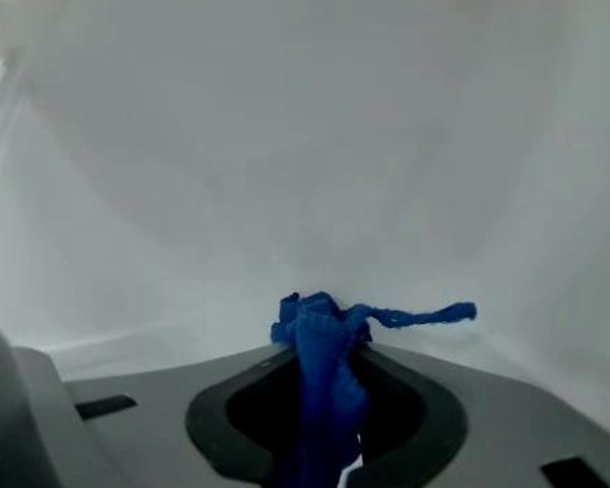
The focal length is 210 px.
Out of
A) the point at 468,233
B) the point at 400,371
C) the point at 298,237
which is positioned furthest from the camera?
the point at 298,237

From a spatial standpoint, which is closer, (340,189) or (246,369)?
(246,369)

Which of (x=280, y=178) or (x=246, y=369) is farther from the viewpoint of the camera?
(x=280, y=178)

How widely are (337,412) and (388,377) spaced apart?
0.03 meters

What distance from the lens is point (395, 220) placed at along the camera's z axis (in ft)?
0.39

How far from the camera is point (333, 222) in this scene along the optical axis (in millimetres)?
136

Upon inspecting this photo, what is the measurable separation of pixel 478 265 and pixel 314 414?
123 millimetres

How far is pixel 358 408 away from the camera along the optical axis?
7.6 cm

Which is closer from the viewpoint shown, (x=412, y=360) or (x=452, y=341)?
(x=412, y=360)

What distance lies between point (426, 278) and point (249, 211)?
13.5 centimetres

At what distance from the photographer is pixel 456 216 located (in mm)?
104

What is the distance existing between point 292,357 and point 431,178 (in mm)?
125

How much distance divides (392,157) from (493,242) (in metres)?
0.08

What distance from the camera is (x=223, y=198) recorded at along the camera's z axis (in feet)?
0.54

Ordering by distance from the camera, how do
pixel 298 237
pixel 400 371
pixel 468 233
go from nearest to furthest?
pixel 400 371 → pixel 468 233 → pixel 298 237

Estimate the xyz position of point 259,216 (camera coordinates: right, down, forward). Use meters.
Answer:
(-0.034, -0.021, 0.156)

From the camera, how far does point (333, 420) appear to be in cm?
7.9

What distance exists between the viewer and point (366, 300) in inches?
5.08

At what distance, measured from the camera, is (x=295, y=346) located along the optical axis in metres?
0.09

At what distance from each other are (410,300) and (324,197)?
88mm

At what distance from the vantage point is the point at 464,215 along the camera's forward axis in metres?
0.10

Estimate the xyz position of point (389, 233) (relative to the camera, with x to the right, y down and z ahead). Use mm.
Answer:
(53, -7, 121)

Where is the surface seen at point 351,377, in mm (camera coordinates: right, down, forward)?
(19, 61, 82)
